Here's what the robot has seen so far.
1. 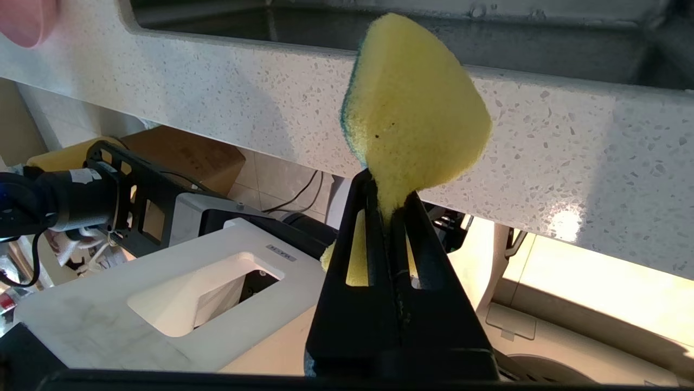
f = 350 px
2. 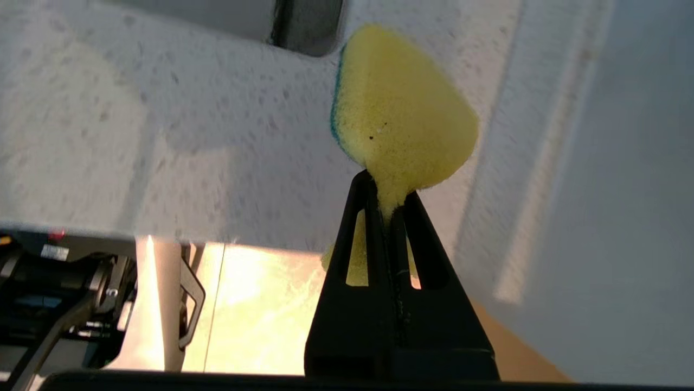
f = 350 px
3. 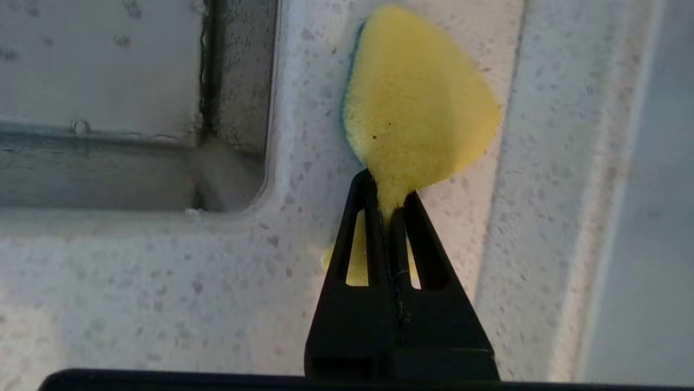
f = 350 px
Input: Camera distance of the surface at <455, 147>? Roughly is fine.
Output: 13 cm
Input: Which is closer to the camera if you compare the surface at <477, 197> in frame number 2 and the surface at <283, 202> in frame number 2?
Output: the surface at <283, 202> in frame number 2
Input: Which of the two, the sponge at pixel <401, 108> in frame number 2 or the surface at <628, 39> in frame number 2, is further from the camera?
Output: the surface at <628, 39> in frame number 2
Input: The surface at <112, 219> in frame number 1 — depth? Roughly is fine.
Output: 53 cm
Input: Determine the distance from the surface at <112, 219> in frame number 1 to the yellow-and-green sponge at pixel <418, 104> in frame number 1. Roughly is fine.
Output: 57 cm
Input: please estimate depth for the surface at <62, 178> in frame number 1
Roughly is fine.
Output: 48 cm
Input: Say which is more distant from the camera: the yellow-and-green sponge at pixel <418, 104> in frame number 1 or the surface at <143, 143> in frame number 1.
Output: the surface at <143, 143> in frame number 1
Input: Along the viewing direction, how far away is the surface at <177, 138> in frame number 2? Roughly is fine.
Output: 16 cm
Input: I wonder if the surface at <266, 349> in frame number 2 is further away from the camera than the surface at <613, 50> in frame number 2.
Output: yep
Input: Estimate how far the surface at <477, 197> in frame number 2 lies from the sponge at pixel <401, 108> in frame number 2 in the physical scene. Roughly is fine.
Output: 13 cm
